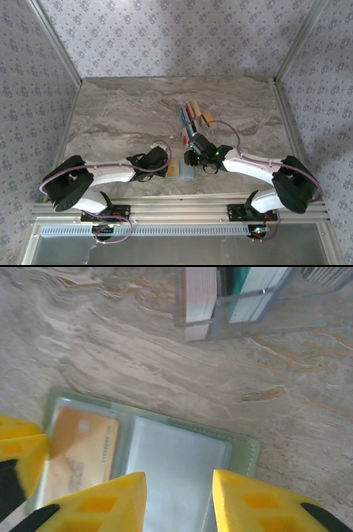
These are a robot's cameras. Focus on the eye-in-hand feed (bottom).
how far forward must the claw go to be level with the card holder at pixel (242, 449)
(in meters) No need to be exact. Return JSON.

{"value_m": 0.03}

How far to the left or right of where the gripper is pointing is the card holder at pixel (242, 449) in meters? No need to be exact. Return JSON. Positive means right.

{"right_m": 0.04}

